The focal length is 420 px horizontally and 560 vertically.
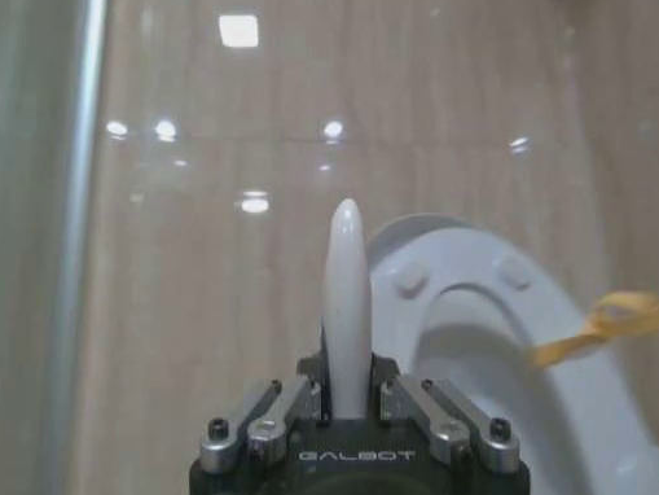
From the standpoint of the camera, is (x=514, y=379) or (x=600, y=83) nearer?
(x=514, y=379)

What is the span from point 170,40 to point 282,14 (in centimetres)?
26.4

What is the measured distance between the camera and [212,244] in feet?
2.779

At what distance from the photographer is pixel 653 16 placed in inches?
33.53

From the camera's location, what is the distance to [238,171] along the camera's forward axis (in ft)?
2.931

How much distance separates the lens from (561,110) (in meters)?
1.021

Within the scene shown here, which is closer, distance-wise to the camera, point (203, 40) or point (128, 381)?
point (128, 381)

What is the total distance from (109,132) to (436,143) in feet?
2.337

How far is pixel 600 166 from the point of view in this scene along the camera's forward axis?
38.82 inches

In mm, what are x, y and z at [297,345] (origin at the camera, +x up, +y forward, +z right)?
(-140, 810, -62)

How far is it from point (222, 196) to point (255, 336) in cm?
23.2

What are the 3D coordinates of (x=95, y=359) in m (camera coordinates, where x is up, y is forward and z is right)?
(-0.152, 0.766, -0.424)

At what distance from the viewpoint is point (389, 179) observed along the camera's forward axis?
928 mm

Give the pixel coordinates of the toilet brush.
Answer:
(345, 298)

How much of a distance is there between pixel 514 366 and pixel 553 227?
0.502 meters

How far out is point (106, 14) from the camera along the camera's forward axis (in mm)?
919

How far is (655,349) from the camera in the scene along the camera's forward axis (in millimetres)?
837
